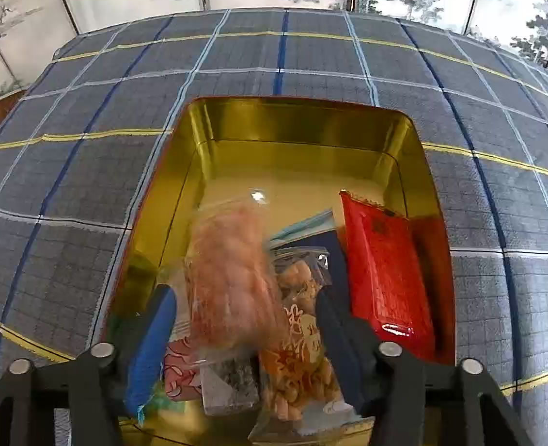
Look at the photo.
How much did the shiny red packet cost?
Can't tell from the photo.
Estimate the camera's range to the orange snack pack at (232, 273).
Close to 0.131 meters.
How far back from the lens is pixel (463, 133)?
Roughly 0.264 meters from the viewpoint.
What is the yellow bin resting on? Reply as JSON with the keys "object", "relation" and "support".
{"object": "yellow bin", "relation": "on", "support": "checked tablecloth"}
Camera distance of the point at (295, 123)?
Maybe 0.226 meters.
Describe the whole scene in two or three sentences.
A yellow, see-through bin holding several packaged items, including a shiny red packet and clear packs with orange-brown contents, sits on a dark checked cloth with blue, white and yellow lines. The dark fingers of a gripper reach in from the bottom of the view.
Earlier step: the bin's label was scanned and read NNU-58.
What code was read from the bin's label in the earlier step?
NNU-58
